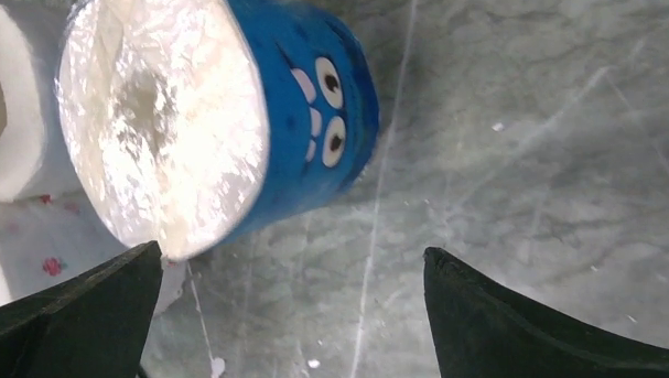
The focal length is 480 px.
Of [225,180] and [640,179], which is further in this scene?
[640,179]

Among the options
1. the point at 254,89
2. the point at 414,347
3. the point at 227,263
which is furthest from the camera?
the point at 227,263

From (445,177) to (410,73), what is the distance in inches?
2.10

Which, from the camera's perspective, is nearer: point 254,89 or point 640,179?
point 254,89

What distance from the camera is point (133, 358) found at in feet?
0.41

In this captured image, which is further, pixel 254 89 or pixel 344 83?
pixel 344 83

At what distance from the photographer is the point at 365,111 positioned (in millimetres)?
223

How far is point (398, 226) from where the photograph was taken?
249 millimetres

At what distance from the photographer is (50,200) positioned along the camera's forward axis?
25.7 cm

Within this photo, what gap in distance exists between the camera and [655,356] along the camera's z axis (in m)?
0.07

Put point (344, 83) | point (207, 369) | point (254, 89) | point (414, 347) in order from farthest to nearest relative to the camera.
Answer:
point (207, 369)
point (414, 347)
point (344, 83)
point (254, 89)

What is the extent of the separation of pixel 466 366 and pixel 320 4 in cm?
19.9

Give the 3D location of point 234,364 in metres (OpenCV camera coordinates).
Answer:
(-0.068, 0.119, 0.318)

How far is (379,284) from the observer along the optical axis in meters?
0.26

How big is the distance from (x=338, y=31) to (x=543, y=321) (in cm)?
17.1

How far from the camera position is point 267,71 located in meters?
0.16

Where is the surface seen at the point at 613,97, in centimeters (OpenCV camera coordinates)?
(11.2, -3.7, 19.8)

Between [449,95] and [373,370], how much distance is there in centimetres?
15.5

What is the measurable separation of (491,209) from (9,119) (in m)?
0.23

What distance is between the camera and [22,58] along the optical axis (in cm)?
20.8

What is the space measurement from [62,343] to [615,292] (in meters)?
0.21

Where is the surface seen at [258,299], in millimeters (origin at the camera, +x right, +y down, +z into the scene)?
(-49, 70, 299)

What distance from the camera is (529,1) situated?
0.21 m
